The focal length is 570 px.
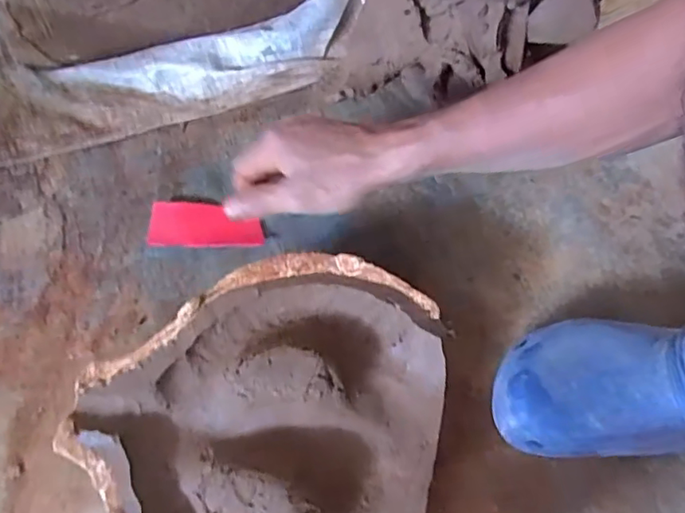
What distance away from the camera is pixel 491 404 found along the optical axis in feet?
1.554

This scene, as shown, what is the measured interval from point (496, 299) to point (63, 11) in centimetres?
51.3

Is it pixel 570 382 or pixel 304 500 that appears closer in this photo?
pixel 304 500

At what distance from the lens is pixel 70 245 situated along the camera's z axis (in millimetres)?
538

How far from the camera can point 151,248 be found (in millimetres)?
538

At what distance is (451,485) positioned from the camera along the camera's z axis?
441mm

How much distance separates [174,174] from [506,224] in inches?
13.33

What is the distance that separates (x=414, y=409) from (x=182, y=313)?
195 mm

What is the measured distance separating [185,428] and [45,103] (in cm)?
39.2

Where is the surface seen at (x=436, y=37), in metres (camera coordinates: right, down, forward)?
(0.093, -0.216, 0.559)

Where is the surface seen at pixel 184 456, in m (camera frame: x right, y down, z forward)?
(-0.117, 0.148, 0.419)

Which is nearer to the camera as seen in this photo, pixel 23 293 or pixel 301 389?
pixel 301 389

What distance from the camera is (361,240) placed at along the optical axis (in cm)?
55.0

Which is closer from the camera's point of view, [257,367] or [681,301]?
[257,367]

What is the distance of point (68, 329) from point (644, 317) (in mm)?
521

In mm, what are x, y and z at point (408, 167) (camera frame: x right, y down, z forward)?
(48, -65, 415)

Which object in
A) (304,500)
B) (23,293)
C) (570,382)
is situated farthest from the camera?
(23,293)

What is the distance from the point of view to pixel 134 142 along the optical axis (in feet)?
1.946

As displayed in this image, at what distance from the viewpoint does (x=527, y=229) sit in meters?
0.562

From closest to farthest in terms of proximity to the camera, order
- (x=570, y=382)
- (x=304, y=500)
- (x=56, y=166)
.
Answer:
(x=304, y=500)
(x=570, y=382)
(x=56, y=166)

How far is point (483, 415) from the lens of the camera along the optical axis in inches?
18.63

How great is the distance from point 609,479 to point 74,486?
424 mm

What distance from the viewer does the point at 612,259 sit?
54.9 centimetres
